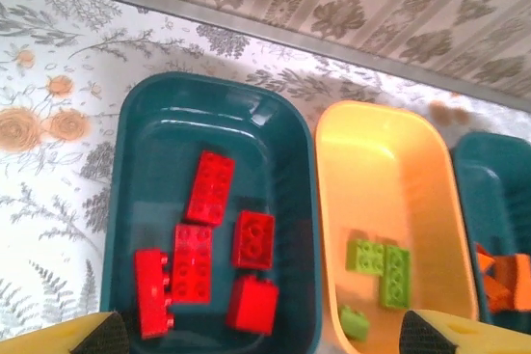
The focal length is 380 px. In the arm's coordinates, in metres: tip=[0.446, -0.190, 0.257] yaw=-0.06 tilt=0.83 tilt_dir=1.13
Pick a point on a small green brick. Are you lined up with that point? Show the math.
Small green brick: pixel (354, 323)
Going straight down, the gripper lands at: (156, 317)
Error right in the image ≈ 0.176 m
Error up in the image ≈ -0.008 m
Image right, in the arm's axes = (cos(yaw), sin(yaw)) = (cos(-0.06), sin(-0.06)) = (0.998, -0.060)
Image up, in the arm's axes = (-sin(yaw), cos(yaw)) = (0.060, 0.998)
Move = error right · image right + error up · image up = 0.176 · (0.998, -0.060) + (-0.008) · (0.060, 0.998) = (0.175, -0.019) m
New position = tip + move = (0.446, -0.190) + (0.175, -0.019) = (0.621, -0.209) m
Distance to move = √(0.175² + (-0.019)²) = 0.176 m
Lined up (within 0.02 m)? 0.176 ≥ 0.02, so no
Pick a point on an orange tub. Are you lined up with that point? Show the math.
Orange tub: pixel (384, 164)
Going straight down, the gripper lands at: (156, 317)
Error right in the image ≈ 0.255 m
Error up in the image ≈ 0.168 m
Image right, in the arm's axes = (cos(yaw), sin(yaw)) = (cos(-0.06), sin(-0.06)) = (0.998, -0.060)
Image up, in the arm's axes = (-sin(yaw), cos(yaw)) = (0.060, 0.998)
Move = error right · image right + error up · image up = 0.255 · (0.998, -0.060) + 0.168 · (0.060, 0.998) = (0.265, 0.152) m
New position = tip + move = (0.446, -0.190) + (0.265, 0.152) = (0.711, -0.038) m
Distance to move = √(0.265² + 0.152²) = 0.305 m
Lined up (within 0.02 m)? 0.305 ≥ 0.02, so no
